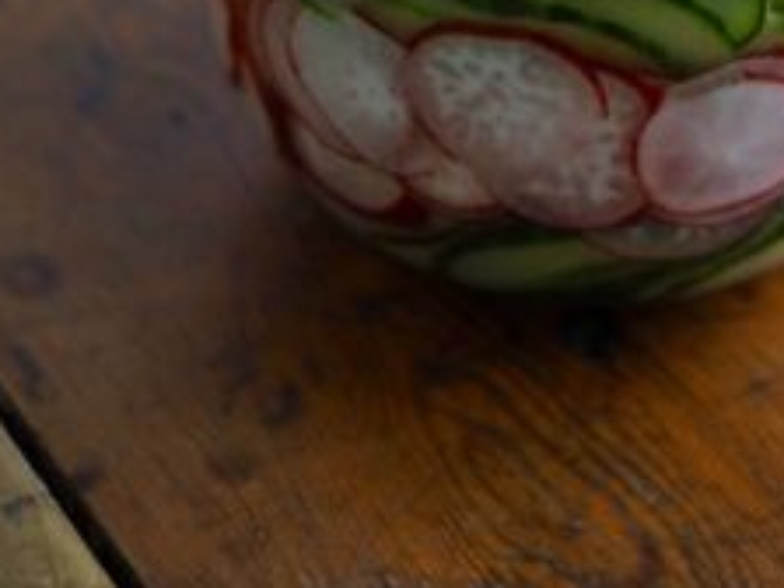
[request] What is the longest measurement of the radish slice at [533, 124] in centimeters? Roughly is fine.
[reply] 3
